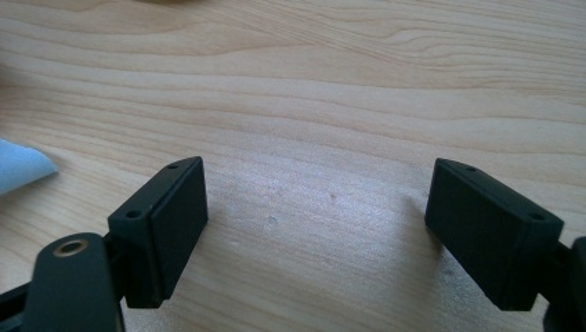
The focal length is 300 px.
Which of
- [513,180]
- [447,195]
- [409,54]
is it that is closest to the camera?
[447,195]

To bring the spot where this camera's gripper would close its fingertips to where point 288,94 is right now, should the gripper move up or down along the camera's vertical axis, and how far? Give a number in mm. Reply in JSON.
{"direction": "up", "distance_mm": 36}

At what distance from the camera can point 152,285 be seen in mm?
60

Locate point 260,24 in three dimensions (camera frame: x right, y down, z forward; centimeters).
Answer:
(-1.6, -7.0, 14.7)

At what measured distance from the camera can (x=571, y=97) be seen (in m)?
0.127

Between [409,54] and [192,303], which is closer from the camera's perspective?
[192,303]

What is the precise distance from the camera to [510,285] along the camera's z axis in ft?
0.207

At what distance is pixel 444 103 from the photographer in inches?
4.92

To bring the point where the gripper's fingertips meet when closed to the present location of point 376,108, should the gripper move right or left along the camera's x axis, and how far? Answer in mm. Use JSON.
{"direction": "right", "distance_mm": 26}

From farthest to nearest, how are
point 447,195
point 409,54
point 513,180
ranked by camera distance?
point 409,54
point 513,180
point 447,195

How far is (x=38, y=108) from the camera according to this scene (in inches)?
4.85

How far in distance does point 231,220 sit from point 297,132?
4.2cm

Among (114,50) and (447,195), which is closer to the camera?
(447,195)

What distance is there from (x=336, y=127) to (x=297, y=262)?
0.054 metres

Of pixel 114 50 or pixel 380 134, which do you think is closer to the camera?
pixel 380 134

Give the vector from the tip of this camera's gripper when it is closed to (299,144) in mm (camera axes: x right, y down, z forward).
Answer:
(-6, -15, 3)

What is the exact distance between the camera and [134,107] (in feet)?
0.405

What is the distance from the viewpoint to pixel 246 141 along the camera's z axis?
11.6cm

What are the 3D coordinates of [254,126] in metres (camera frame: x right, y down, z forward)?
(-0.015, -0.015, 0.119)

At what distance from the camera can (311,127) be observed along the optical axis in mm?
119

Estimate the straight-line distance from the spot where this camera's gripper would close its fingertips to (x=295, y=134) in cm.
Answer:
2.1

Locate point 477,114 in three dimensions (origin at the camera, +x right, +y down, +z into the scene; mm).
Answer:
(76, -21, 123)

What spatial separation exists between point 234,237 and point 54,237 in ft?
0.195

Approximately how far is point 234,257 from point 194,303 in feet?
0.056

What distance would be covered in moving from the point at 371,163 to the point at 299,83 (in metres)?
0.047

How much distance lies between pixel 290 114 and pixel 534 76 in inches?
4.33

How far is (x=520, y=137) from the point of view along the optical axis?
4.61 inches
